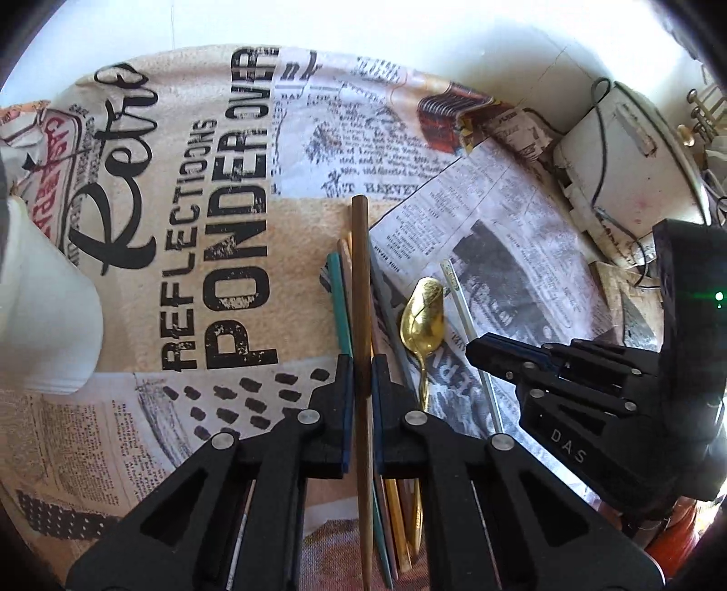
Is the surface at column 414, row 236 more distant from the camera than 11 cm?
yes

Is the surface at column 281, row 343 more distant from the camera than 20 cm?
no

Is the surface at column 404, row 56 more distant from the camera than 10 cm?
yes

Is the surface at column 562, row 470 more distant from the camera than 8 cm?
yes

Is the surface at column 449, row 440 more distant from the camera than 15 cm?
no

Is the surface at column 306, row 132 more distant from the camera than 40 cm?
no

